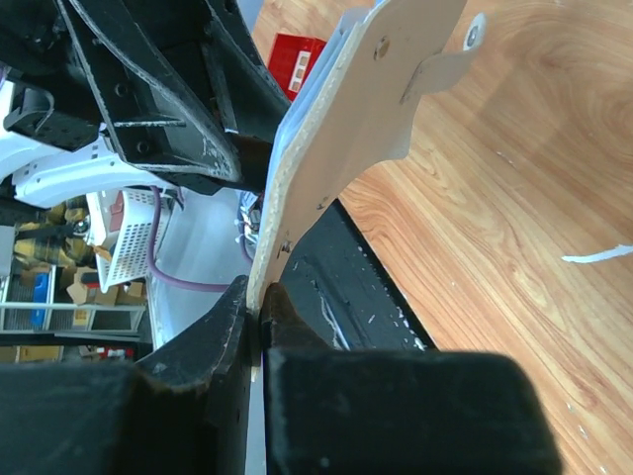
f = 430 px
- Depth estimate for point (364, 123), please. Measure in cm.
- Point (364, 123) sits about 14.4cm away.
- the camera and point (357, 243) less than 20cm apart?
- Nope.
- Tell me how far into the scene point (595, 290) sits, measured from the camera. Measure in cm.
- Looks like 22.1cm.
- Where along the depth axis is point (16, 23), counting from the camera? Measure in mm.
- Roughly 220mm from the viewpoint.
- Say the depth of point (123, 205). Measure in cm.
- It's about 84.1cm away.
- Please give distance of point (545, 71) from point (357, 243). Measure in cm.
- It comes to 18.3cm.
